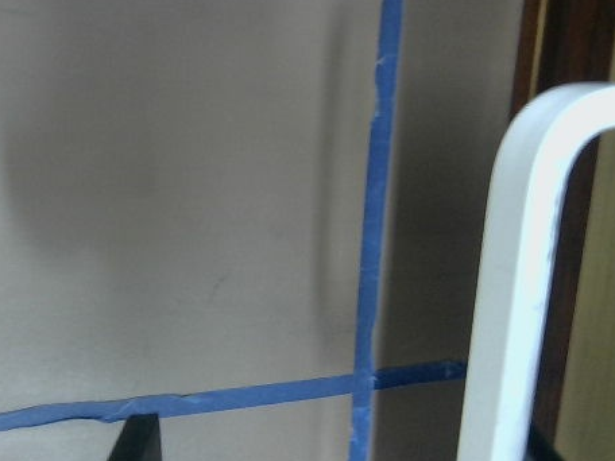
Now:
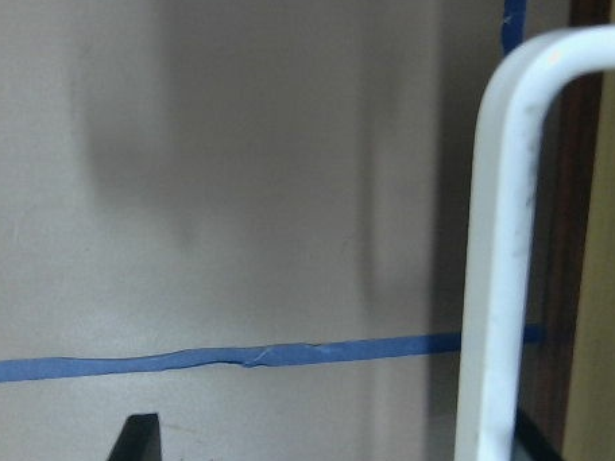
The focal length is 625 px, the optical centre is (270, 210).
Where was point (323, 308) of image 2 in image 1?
[191, 355]
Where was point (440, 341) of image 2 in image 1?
[315, 387]
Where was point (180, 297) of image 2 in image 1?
[28, 347]
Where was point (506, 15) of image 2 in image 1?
[380, 56]
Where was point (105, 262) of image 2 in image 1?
out of view
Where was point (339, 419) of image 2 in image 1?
out of view
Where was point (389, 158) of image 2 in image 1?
[261, 197]
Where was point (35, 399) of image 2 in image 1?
out of view
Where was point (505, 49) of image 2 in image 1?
[380, 90]
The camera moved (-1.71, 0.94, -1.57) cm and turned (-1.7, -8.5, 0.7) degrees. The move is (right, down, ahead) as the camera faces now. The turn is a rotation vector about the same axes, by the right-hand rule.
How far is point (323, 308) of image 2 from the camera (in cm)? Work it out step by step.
In image 1: (191, 355)
Lens distortion: small
With the camera's turn undone = (191, 355) rotated by (1.7, 8.5, -0.7) degrees = (286, 335)
Parallax in x = 286 - 323 = -37 px
Pixels from centre = 286 - 270 = 16 px
Depth = (focal length × move right - pixels from centre × move ahead) / parallax = (625 × (-1.71) - 16 × (-1.57)) / (-37) = (-1068.75 - (-25.12)) / (-37) = -1043.63 / (-37) = 28.2 cm
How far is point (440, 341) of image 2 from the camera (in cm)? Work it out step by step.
In image 1: (315, 387)
Lens distortion: small
With the camera's turn undone = (315, 387) rotated by (1.7, 8.5, -0.7) degrees = (411, 370)
Parallax in x = 411 - 440 = -29 px
Pixels from centre = 411 - 270 = 141 px
Depth = (focal length × move right - pixels from centre × move ahead) / parallax = (625 × (-1.71) - 141 × (-1.57)) / (-29) = (-1068.75 - (-221.37)) / (-29) = -847.38 / (-29) = 29.2 cm
